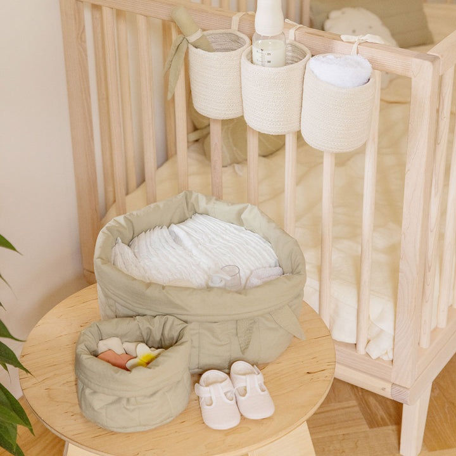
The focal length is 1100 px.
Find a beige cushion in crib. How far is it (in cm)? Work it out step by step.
Pixel: (236, 139)
Edges: (193, 123), (278, 149)
Size in pixels = √((278 - 193)² + (149 - 123)²) = 89 px
Actual size ≈ 20.4 cm
Distance from the camera = focal length × actual size / size in pixels = 1100 × 20.4 / 89 = 252.1 cm
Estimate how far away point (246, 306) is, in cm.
172.5
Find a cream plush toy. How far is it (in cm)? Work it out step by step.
Pixel: (360, 27)
Edges: (335, 9), (393, 75)
Size in pixels = √((393 - 335)² + (75 - 9)²) = 88 px
Actual size ≈ 22.7 cm
Distance from the camera = focal length × actual size / size in pixels = 1100 × 22.7 / 88 = 283.8 cm
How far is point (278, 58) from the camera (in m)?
1.90
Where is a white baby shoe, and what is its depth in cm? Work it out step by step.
Pixel: (251, 391)
Edges: (237, 361), (262, 418)
Size in pixels = √((262 - 237)² + (418 - 361)²) = 62 px
Actual size ≈ 9.7 cm
Distance from the camera = focal length × actual size / size in pixels = 1100 × 9.7 / 62 = 172.1 cm
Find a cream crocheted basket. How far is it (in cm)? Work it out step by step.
Pixel: (335, 114)
Edges: (303, 88), (367, 138)
Size in pixels = √((367 - 303)² + (138 - 88)²) = 81 px
Actual size ≈ 13.8 cm
Distance from the camera = focal length × actual size / size in pixels = 1100 × 13.8 / 81 = 187.4 cm
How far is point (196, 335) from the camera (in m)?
1.74
